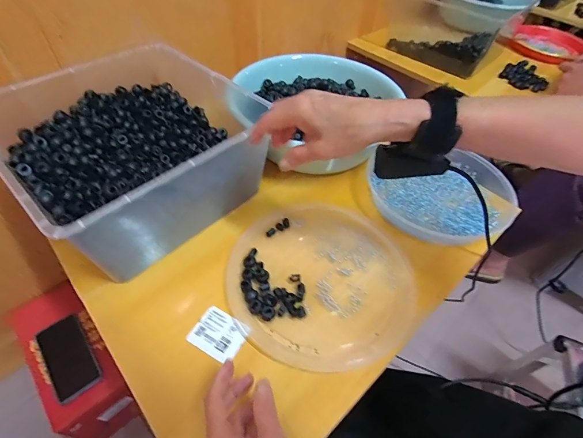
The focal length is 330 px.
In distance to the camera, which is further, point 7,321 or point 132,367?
point 7,321

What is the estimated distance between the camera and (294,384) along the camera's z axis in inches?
13.65

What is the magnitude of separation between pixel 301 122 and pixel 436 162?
0.145m

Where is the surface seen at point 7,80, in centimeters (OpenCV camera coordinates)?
(-39.9, -19.4, 45.8)

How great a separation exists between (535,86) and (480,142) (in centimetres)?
71.2

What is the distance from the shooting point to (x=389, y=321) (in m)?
0.402

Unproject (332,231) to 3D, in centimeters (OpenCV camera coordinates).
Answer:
(6.0, 1.9, 48.0)

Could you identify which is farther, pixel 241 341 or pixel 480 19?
pixel 480 19

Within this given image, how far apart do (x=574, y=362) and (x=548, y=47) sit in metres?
0.915

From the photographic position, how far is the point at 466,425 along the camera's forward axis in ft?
1.419

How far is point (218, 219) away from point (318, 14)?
0.833 meters

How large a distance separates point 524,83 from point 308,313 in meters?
0.815

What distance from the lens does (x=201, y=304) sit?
0.411m

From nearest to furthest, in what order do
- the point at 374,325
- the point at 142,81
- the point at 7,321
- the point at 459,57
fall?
1. the point at 374,325
2. the point at 142,81
3. the point at 7,321
4. the point at 459,57

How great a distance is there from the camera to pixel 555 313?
0.973 m

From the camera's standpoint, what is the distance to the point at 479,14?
0.954m

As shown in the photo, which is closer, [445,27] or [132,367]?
[132,367]

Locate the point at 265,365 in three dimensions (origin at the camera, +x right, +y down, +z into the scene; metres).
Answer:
(-0.028, 0.162, 0.360)

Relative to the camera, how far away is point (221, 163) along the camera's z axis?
0.473m

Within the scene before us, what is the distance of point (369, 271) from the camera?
44.0 centimetres

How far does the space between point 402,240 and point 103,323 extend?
0.401 metres

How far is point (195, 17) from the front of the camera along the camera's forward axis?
0.633 m

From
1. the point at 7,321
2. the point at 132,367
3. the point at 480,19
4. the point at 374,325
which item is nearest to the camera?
the point at 132,367
